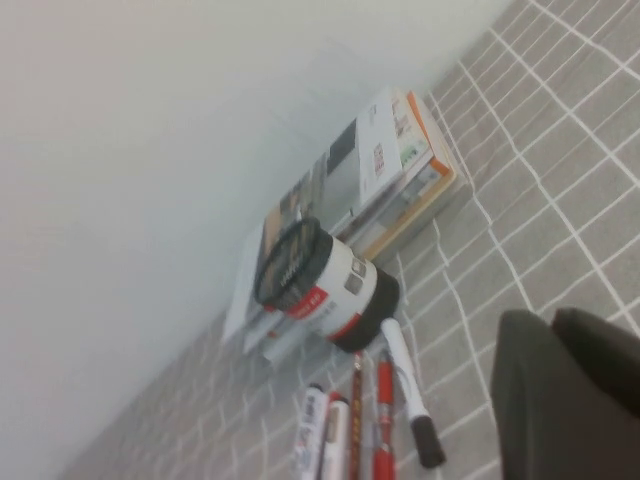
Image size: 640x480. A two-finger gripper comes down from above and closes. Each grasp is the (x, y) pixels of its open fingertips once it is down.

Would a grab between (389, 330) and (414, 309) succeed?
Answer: No

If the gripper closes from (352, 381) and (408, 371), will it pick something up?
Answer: No

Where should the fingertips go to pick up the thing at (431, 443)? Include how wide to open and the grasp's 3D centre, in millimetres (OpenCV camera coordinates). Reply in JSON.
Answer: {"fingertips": [[398, 396], [428, 369]], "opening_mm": 32, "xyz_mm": [74, 100, 443]}

